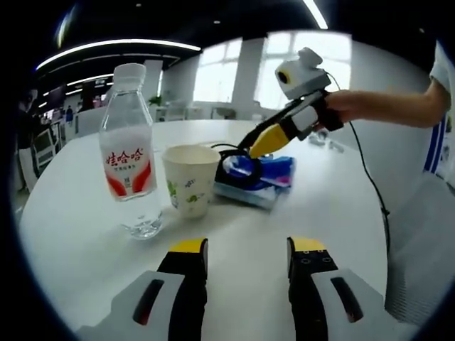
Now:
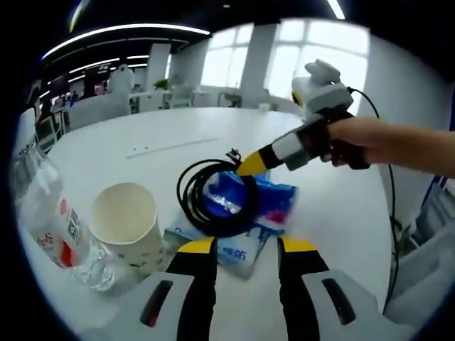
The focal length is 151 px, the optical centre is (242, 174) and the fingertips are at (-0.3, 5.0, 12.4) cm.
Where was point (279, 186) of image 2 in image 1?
[279, 159]
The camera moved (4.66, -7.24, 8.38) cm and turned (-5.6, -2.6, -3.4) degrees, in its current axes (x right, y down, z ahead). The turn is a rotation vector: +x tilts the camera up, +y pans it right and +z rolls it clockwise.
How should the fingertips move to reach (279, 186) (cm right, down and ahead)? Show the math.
Match in image 1: (279, 159)
Lens distortion: small
Without the rotation = (279, 159) rotated by (5.6, 2.6, 3.4) degrees = (288, 146)
Parallax in y = 146 − 186 = -40 px
Pixels from centre = 146 − 174 = -28 px
Depth = (focal length × move down − pixels from centre × move ahead) ÷ parallax = (151 × (-7.24) − (-28) × 8.38) ÷ (-40) = (-1093.24 − (-234.64)) ÷ (-40) = -858.6 ÷ (-40) = 21.5 cm
Right of the camera ≈ 5.4 cm
Down from the camera ≈ 1.7 cm
From the fingertips = (right, down, depth) − fingertips = (5.4, 1.7, 21.5) − (-0.3, 5.0, 12.4) = (5.7, -3.3, 9.1) cm
Between the fingers? no
